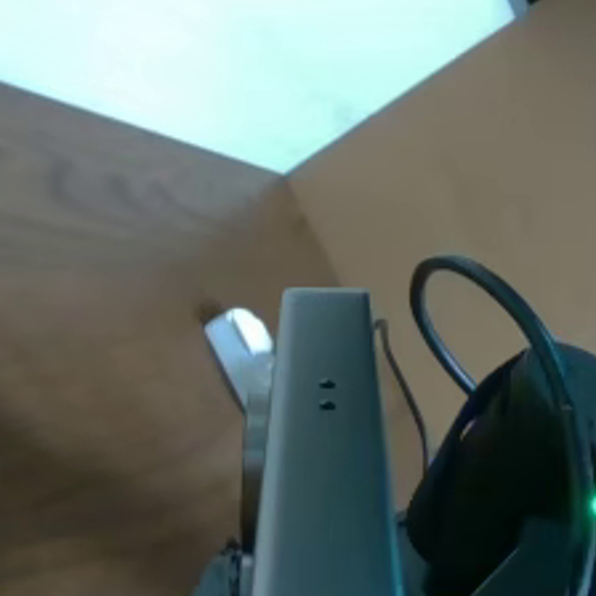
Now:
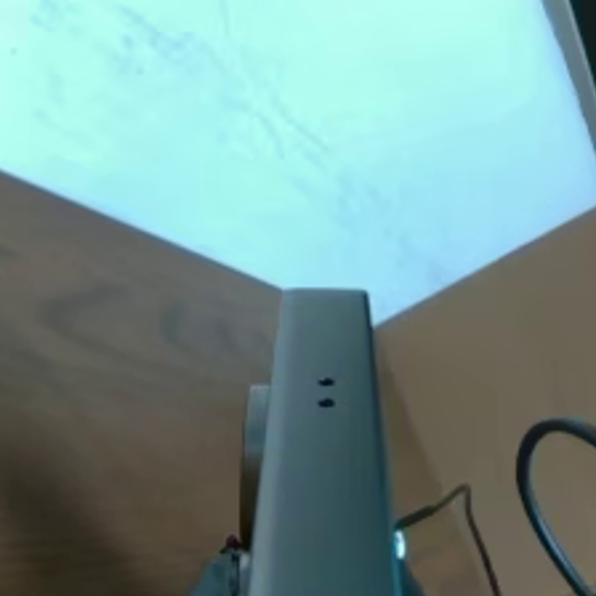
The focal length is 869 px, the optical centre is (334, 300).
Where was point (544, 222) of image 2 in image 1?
[447, 48]
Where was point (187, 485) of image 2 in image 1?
[91, 347]
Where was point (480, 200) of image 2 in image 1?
[378, 29]
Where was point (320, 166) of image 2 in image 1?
[200, 0]
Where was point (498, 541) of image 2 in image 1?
[423, 373]
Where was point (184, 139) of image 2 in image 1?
out of view
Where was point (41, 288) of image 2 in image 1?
out of view
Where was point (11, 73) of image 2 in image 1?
out of view
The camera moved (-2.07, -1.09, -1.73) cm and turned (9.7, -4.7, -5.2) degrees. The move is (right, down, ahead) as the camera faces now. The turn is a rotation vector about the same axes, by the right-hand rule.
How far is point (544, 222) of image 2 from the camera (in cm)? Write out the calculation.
Match in image 1: (447, 48)
Lens distortion: small
Without the rotation = (447, 48) rotated by (-9.7, 4.7, 5.2) degrees = (531, 213)
Parallax in x = 531 − 544 = -13 px
Pixels from centre = 531 − 334 = 197 px
Depth = (focal length × move right − pixels from centre × move ahead) ÷ parallax = (869 × (-2.07) − 197 × (-1.73)) ÷ (-13) = (-1798.83 − (-340.81)) ÷ (-13) = -1458.02 ÷ (-13) = 112.2 cm
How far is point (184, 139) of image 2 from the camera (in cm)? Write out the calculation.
Match in image 1: out of view, so can't triangulate
Depth by eye ≈ 62.0 cm
